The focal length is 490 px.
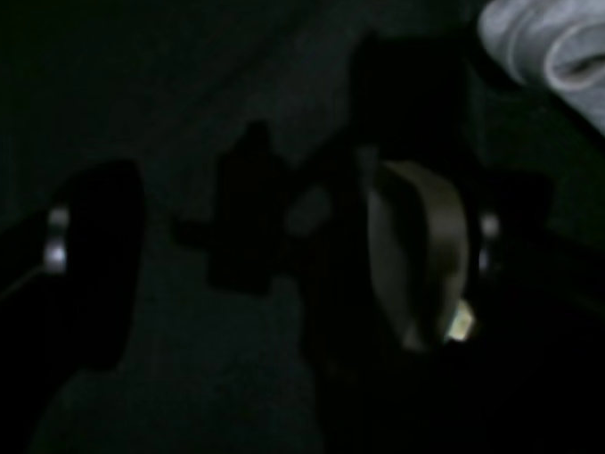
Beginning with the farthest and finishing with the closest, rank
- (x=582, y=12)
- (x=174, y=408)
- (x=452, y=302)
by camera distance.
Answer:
(x=174, y=408) > (x=582, y=12) > (x=452, y=302)

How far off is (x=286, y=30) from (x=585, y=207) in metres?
0.129

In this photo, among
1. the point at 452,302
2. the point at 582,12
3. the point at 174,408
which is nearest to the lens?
the point at 452,302

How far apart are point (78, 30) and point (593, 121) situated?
0.237 meters

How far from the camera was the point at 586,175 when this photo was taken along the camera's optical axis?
0.526 feet

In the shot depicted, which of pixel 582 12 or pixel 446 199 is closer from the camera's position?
pixel 446 199

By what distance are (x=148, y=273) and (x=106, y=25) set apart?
12.7cm

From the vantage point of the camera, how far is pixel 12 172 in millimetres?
271

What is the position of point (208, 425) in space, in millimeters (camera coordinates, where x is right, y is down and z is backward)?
(-45, 93, -222)

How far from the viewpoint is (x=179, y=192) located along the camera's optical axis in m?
0.224

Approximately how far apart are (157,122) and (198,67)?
33mm

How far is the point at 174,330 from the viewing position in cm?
22.8

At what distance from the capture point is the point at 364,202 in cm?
18.9

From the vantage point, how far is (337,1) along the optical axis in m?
0.192

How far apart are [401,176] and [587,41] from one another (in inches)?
4.01

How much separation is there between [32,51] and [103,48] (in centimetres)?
5.5

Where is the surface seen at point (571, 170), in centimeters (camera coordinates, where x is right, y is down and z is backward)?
(8.6, -1.8, -16.2)

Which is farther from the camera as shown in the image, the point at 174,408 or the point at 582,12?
the point at 174,408

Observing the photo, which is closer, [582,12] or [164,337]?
[582,12]

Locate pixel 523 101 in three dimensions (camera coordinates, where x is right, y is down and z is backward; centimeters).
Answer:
(7.3, -4.2, -16.7)

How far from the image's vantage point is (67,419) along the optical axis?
26.0cm

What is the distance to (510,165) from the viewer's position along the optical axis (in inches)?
6.65

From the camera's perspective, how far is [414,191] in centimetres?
8.2
